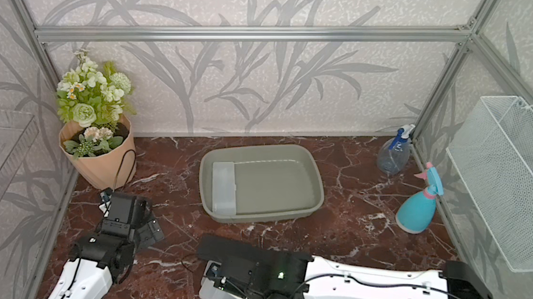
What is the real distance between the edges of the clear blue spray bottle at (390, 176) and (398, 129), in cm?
17.5
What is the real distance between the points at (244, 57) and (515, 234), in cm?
82.4
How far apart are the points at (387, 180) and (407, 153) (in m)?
0.106
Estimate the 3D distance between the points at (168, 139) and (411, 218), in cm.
80.3
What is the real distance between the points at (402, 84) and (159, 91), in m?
0.782
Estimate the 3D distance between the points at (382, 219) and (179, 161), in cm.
65.0
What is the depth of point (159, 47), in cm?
101.6
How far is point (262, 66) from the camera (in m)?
1.072
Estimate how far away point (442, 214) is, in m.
1.065
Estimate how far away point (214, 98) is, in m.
1.163
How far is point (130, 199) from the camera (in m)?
0.614
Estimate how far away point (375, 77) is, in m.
1.110
